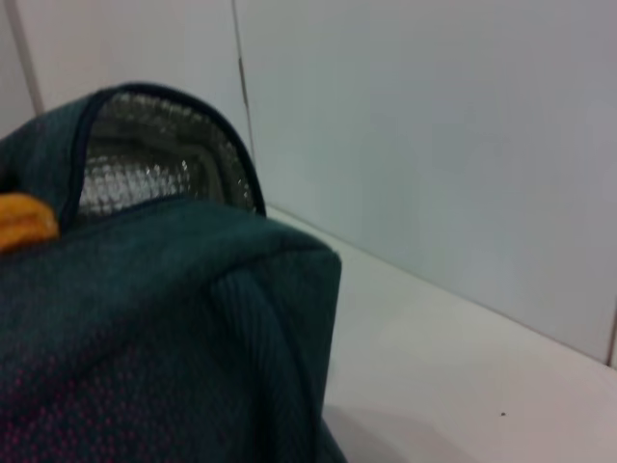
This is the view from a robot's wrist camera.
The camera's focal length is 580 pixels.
Of the two, the spot at (340, 76) and the spot at (20, 85), the one nearest the camera is the spot at (340, 76).
Measured from the camera, the closer of the spot at (464, 247) and the spot at (250, 100) is the spot at (464, 247).
Seen from the camera, the spot at (526, 72) lies at a depth of 0.301 m.
